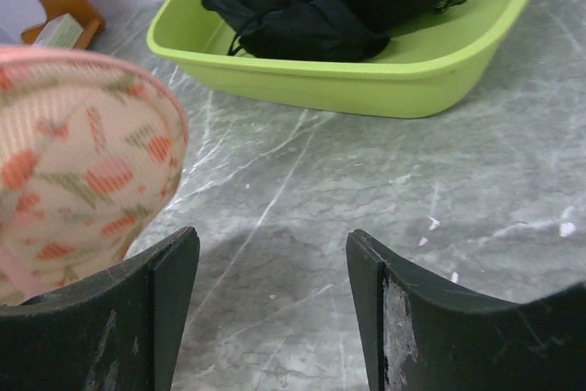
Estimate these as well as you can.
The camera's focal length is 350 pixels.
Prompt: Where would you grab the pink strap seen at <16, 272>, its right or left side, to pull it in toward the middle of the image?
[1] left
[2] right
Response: 2

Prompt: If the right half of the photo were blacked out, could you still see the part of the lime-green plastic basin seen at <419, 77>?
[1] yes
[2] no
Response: 2

